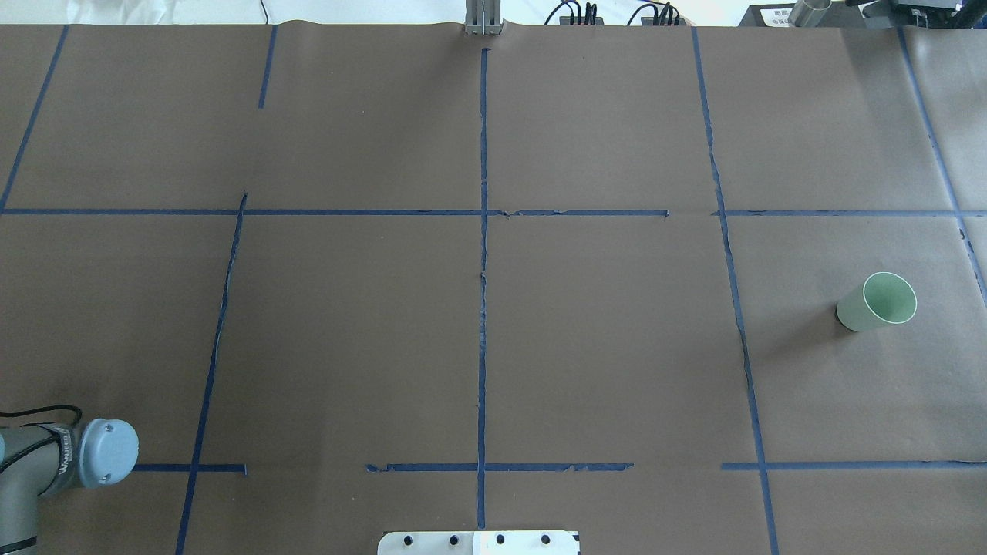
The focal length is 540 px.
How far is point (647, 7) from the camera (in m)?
1.169
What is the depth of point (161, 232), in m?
0.885
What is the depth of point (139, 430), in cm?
76.5
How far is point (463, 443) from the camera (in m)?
0.766
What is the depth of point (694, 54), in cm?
101.8
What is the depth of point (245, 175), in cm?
92.5
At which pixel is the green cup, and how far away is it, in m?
(885, 297), 0.806 m
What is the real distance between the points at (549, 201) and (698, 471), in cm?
46.8
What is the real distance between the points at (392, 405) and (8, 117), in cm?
87.0
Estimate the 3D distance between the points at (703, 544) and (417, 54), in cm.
93.8
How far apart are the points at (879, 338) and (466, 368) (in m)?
0.631
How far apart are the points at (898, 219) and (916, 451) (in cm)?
37.4
